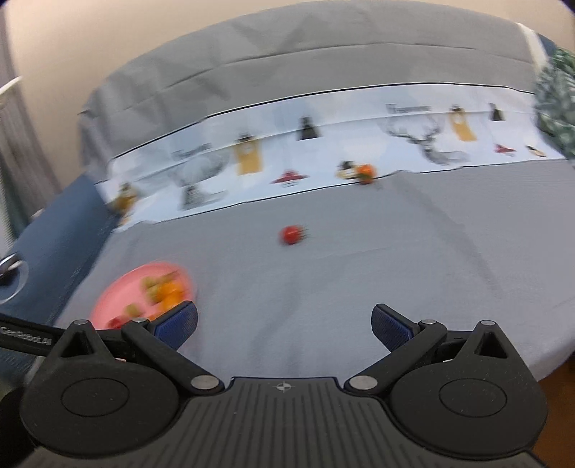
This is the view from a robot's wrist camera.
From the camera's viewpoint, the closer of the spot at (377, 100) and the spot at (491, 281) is the spot at (491, 281).
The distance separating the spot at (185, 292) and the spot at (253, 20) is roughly 67.2 cm.
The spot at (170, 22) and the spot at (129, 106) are 31.5 cm apart.
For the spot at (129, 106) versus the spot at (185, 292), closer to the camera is the spot at (185, 292).
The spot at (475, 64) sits 53.5 cm from the camera.
